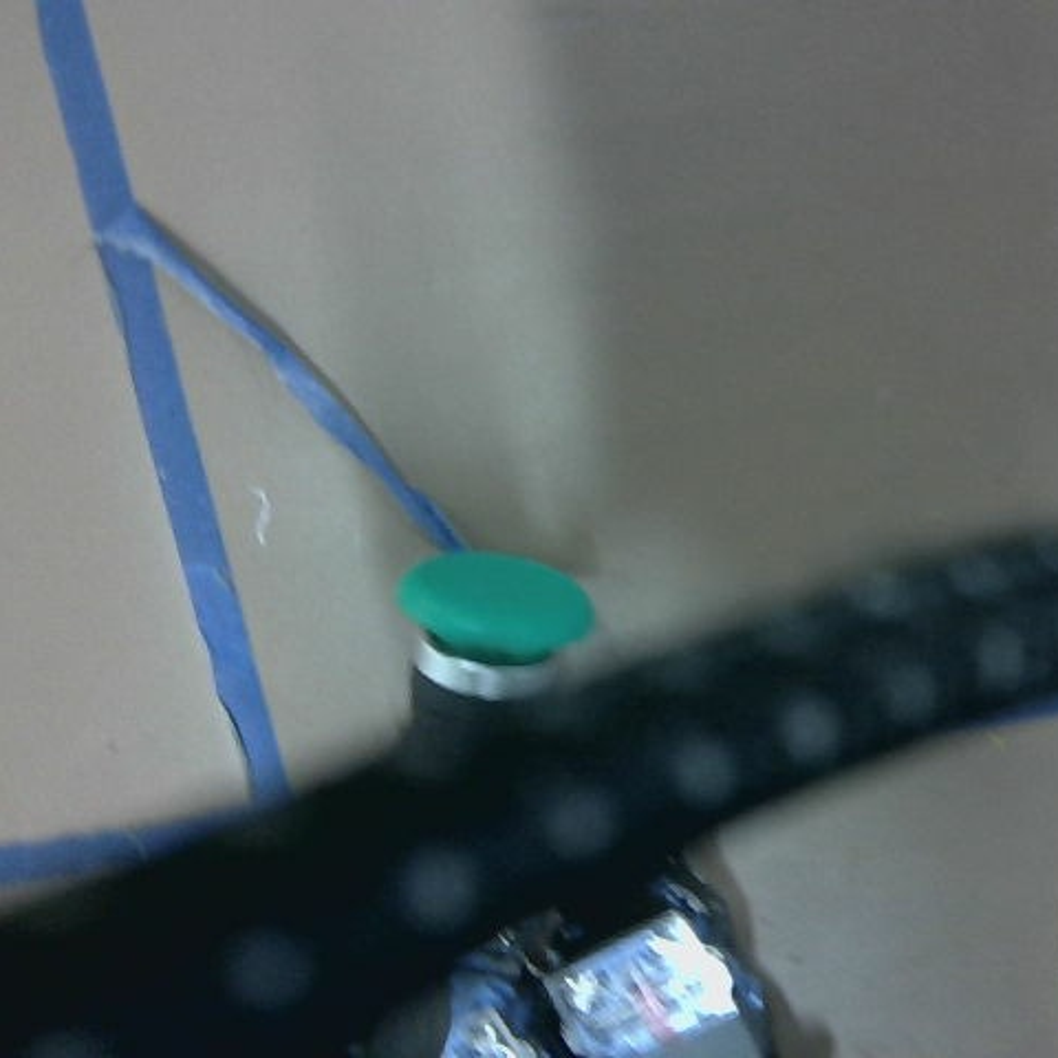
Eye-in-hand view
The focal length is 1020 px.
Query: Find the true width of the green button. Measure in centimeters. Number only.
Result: 3.7
